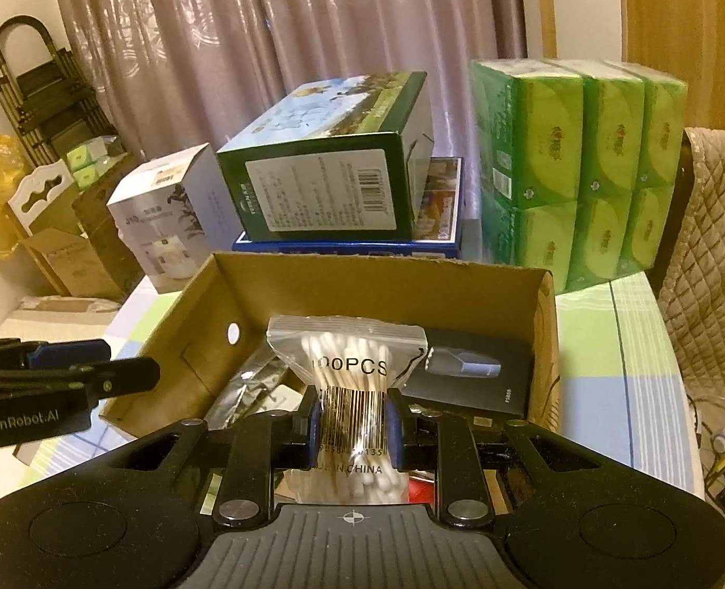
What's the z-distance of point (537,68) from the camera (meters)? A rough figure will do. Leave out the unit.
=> 0.30
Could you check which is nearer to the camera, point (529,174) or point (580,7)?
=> point (529,174)
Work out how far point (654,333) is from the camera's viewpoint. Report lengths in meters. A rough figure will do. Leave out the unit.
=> 0.37
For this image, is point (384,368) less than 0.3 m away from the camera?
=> yep
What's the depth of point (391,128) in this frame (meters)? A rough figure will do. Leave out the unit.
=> 0.34
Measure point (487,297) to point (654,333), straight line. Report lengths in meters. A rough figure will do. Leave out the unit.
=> 0.25
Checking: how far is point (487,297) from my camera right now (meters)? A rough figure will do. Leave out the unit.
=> 0.33
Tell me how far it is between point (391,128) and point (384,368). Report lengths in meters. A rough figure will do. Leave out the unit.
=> 0.27
